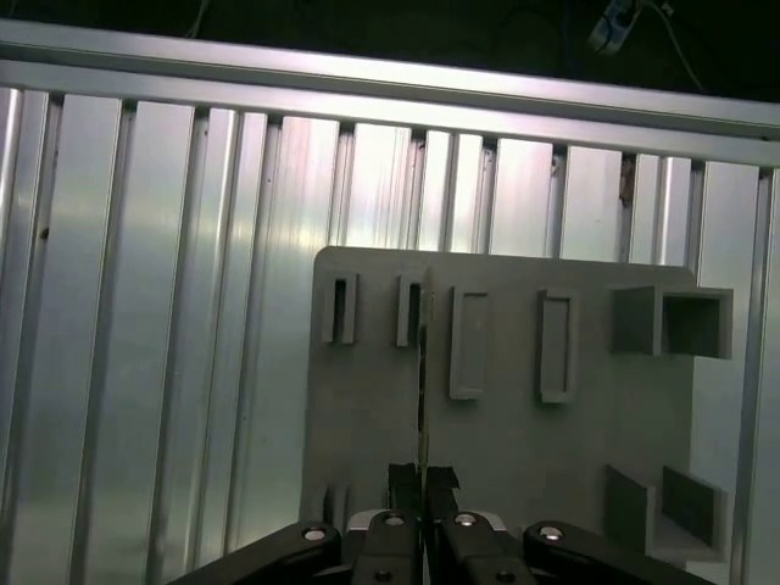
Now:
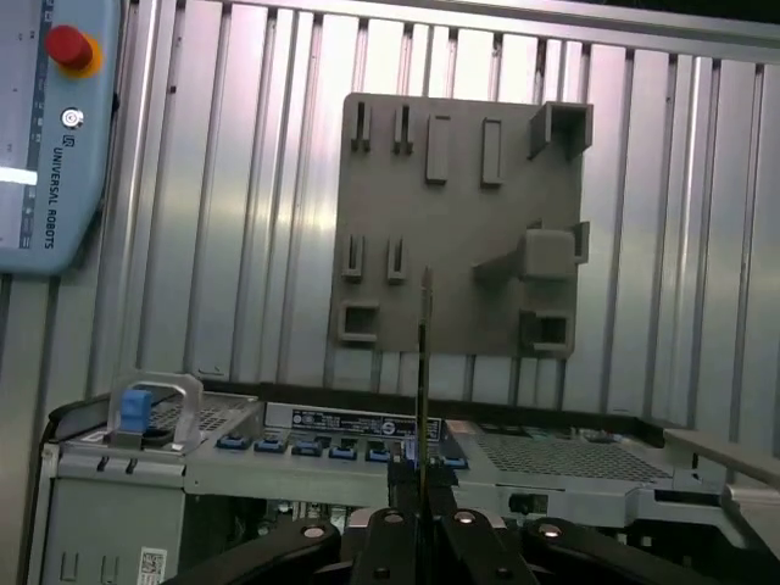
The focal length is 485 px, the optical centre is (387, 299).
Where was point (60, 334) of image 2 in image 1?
out of view
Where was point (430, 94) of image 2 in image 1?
[454, 243]
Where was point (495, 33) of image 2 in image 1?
[555, 143]
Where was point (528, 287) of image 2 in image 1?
hidden
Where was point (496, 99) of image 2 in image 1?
[558, 246]
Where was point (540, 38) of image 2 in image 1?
[626, 151]
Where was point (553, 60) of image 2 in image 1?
[647, 186]
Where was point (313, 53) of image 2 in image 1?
[268, 174]
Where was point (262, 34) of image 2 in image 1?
[185, 147]
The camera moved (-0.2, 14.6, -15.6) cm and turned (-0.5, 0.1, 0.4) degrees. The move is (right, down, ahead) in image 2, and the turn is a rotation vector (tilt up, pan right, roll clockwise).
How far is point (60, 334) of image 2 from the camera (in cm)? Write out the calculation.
In image 1: out of view, so can't triangulate
Estimated depth ~ 40.1 cm
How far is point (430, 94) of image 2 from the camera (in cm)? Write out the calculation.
In image 1: (454, 243)
Lens distortion: small
Corrected for the turn = (454, 243) rotated by (0.5, -0.1, -0.4) degrees = (453, 238)
Shift in y = 238 - 94 = 144 px
Pixels from centre = 238 - 299 = -61 px
Depth = (focal length * move down - pixels from centre * move ahead) / shift = (485 * 14.6 - (-61) * (-15.6)) / 144 = (7081 - 951.6) / 144 = 6129.4 / 144 = 42.6 cm
